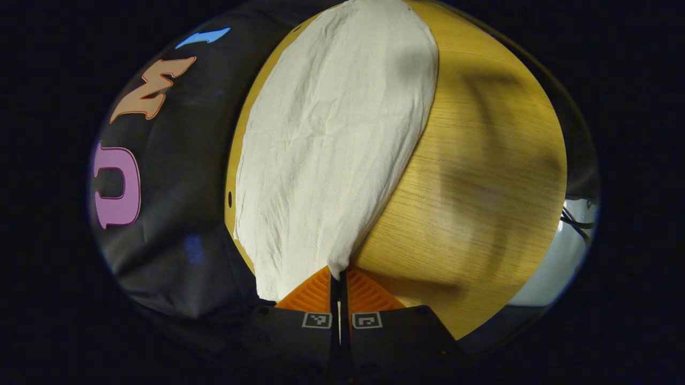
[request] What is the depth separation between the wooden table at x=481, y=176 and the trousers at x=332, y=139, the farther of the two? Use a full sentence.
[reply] The additional distance from the camera to the trousers at x=332, y=139, beyond the wooden table at x=481, y=176, is 6.9 centimeters.
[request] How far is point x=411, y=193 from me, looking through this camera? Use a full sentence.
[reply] In this image, the depth of point x=411, y=193 is roughly 10.2 centimeters.
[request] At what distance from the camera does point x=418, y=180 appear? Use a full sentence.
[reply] Point x=418, y=180 sits 9.9 centimeters from the camera.
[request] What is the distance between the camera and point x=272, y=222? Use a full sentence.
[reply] Relative to the camera, point x=272, y=222 sits at a depth of 20.6 centimeters.
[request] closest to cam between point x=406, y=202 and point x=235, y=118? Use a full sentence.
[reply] Between point x=406, y=202 and point x=235, y=118, the one that comes first in depth is point x=406, y=202.
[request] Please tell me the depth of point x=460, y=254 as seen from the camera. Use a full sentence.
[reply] Measured from the camera, point x=460, y=254 is 7.9 centimeters away.
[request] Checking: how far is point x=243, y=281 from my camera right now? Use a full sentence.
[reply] From where the picture was taken, point x=243, y=281 is about 51.0 centimeters away.
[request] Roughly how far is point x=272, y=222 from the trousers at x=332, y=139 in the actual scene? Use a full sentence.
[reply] Measured point to point, point x=272, y=222 and the trousers at x=332, y=139 are 14.0 centimeters apart.
